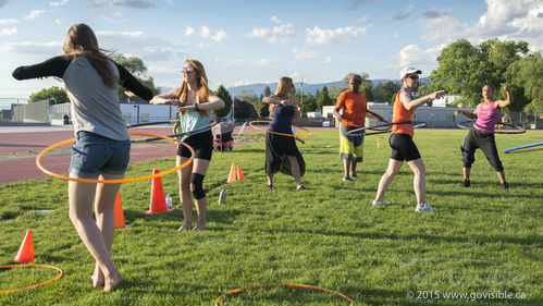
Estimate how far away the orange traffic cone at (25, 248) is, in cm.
469.9
